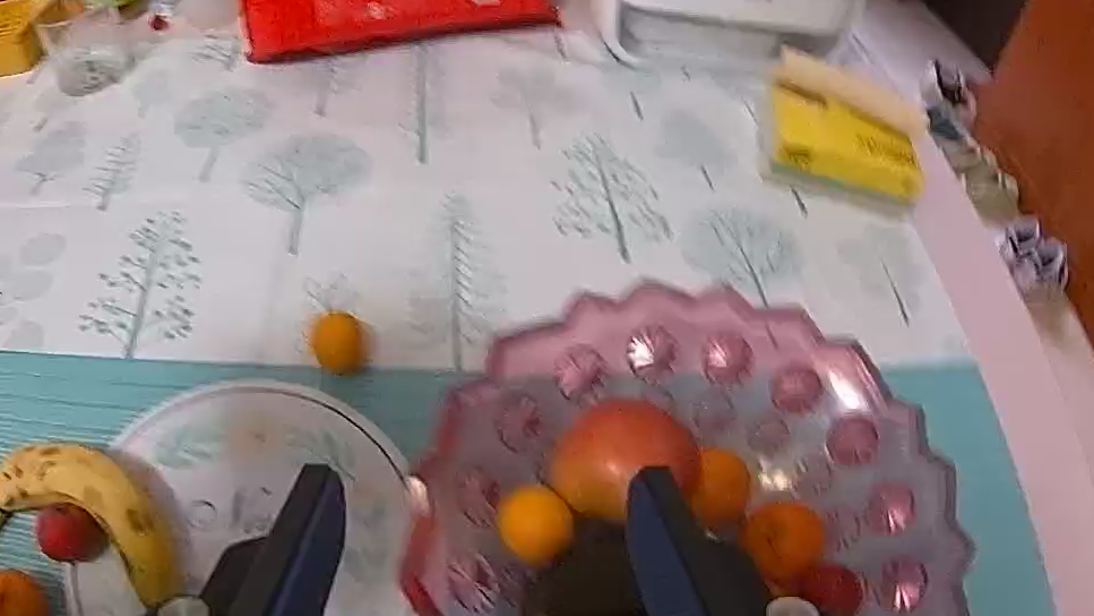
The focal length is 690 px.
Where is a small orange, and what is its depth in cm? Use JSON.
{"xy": [535, 520], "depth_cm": 29.2}
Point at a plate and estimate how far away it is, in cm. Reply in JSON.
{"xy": [221, 453], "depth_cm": 35.8}
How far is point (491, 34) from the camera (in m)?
0.631
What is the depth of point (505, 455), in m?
0.324
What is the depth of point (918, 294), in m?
0.453
